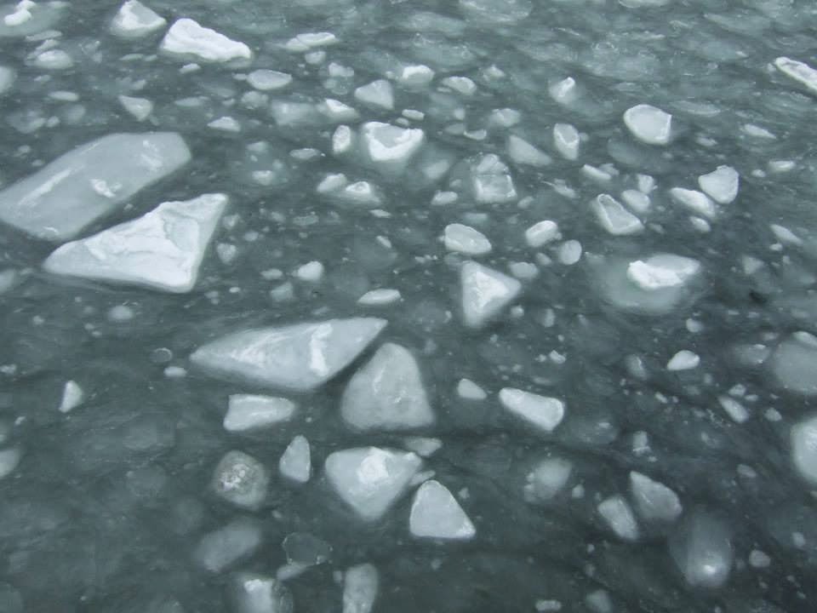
* **lens-to-floating ice chunk at 288,352 distance:** 3.78 m
* **real length of the floating ice chunk at 288,352:** 0.57 m
